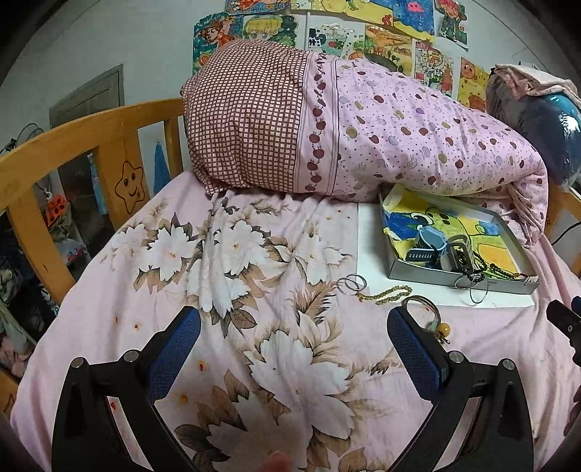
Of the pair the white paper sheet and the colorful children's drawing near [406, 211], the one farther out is the colorful children's drawing.
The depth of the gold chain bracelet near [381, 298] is 256 millimetres.
